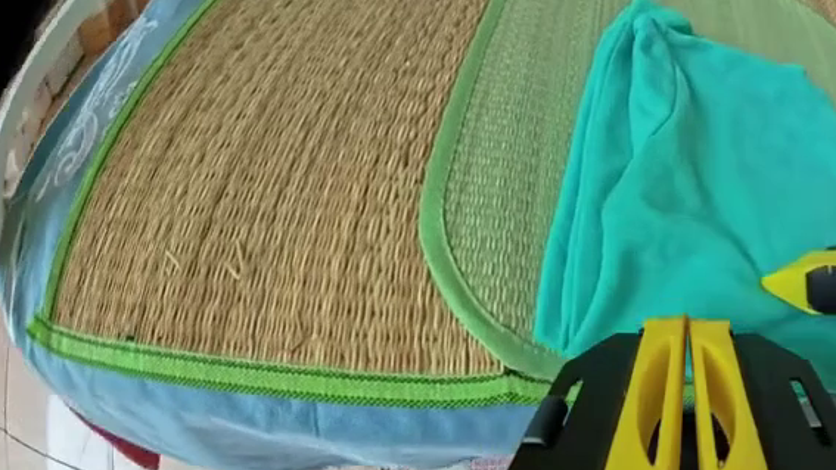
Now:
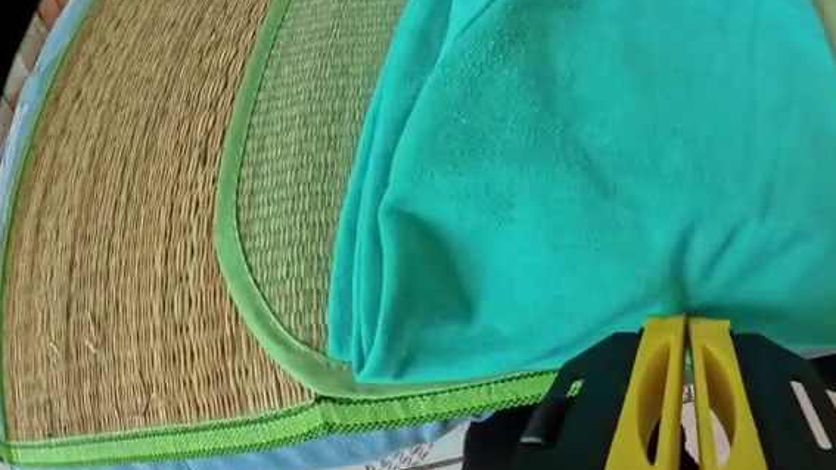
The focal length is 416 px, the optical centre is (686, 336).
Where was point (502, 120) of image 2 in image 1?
[672, 205]
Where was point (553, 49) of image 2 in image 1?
[698, 164]
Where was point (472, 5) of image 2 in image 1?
[651, 118]
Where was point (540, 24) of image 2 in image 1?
[689, 144]
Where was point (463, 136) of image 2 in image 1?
[649, 210]
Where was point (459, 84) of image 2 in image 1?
[644, 174]
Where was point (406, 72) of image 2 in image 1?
[600, 154]
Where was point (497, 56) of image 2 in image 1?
[666, 161]
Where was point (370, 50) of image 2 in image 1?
[555, 128]
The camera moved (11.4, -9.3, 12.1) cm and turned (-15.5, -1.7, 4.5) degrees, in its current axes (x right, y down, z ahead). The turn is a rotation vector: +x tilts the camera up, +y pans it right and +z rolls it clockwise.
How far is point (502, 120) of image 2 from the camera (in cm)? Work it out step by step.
In image 1: (672, 205)
Lens distortion: too large to triangulate
Estimated depth ≈ 26.0 cm
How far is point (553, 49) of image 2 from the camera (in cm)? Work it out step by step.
In image 1: (698, 164)
Lens distortion: too large to triangulate
Estimated depth ≈ 28.3 cm
